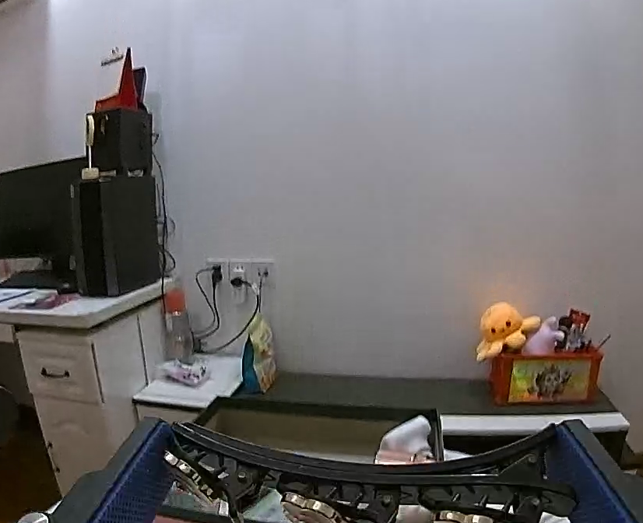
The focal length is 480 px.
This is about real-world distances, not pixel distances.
What is the Euclidean distance between pixel (190, 64) and pixel (113, 19)? -> ~0.45m
Please identify which of pixel (8, 137) and pixel (525, 29) is nearest the camera. -> pixel (525, 29)
Find which of pixel (130, 82) and pixel (113, 19) lies farther from the camera. -> pixel (113, 19)
Where along the depth axis is pixel (407, 71), counting from the camera? -> ~1.42m
please estimate depth for pixel (416, 57) -> ~1.41m
Check whether the distance from the camera to pixel (190, 64) exceeds 3m. (yes/no) -> no
